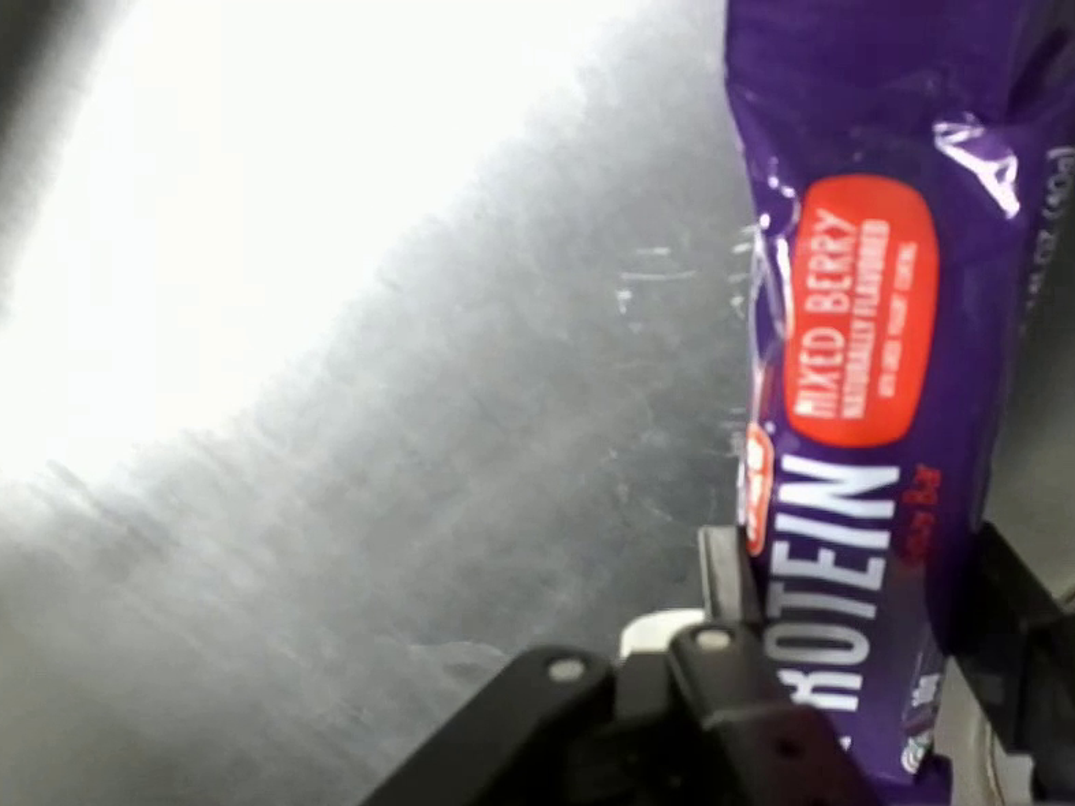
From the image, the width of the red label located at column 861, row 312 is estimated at 1.8 cm.
